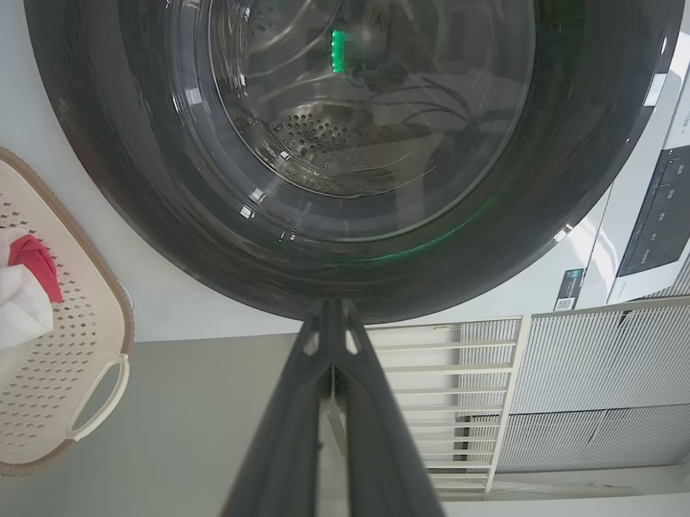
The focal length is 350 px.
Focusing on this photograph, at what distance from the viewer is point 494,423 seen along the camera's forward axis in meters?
1.849

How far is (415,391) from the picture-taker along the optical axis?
176.4cm

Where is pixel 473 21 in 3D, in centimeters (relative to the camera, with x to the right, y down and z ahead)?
(11.5, -21.3, 30.9)

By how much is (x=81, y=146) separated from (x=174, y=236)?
4.79 inches

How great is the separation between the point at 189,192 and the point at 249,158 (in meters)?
0.078

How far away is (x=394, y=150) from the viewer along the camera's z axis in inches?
15.20

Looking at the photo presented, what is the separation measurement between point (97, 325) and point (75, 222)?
14.3 centimetres

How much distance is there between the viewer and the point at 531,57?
0.985ft

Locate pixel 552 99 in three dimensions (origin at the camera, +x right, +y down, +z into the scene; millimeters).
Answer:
(183, -140, 308)

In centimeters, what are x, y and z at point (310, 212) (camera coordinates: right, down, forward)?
(-4.1, -5.5, 41.1)

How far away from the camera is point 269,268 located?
0.400 m

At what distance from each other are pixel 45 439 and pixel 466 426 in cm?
194.0

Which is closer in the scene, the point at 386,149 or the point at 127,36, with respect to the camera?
the point at 127,36

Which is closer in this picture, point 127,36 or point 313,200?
point 127,36

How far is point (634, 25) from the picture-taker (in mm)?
256

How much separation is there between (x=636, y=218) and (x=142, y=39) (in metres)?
0.524

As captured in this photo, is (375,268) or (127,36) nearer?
(127,36)

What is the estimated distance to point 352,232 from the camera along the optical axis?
0.405 m

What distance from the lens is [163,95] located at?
314 millimetres

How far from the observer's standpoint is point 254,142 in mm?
387

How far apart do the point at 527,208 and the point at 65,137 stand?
1.574 ft
